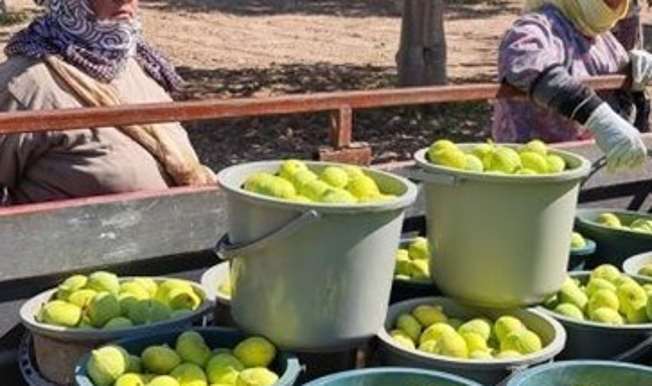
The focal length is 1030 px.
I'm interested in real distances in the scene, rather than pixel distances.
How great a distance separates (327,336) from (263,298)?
6.8 inches

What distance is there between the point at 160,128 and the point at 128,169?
0.73 feet

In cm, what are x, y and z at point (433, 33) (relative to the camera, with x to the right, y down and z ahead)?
(109, -161, 1029)

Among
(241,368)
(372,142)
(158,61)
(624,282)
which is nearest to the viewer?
(241,368)

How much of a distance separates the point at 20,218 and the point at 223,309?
0.59 m

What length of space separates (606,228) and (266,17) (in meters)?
16.1

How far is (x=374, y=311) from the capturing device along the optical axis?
2.43 metres

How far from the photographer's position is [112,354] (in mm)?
2319

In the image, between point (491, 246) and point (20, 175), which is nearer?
point (491, 246)

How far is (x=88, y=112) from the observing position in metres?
2.86

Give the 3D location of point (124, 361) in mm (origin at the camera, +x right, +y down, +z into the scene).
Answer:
(-443, 372, 2314)

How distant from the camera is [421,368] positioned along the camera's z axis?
2402mm

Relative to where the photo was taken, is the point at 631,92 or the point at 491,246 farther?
the point at 631,92

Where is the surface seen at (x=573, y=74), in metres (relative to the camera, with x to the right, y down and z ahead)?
(0.93, -0.45, 3.81)

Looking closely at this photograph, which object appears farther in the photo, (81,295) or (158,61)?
(158,61)

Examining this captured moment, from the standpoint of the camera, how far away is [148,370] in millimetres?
2376

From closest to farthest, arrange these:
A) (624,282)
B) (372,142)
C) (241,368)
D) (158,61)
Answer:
1. (241,368)
2. (624,282)
3. (158,61)
4. (372,142)

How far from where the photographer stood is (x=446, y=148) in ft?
8.60

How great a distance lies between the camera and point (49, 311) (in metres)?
2.57

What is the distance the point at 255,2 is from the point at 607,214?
1857cm

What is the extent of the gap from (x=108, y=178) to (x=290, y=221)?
1.25 m

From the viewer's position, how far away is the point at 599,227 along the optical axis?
11.6ft

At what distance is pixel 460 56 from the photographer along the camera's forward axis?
14.7 meters
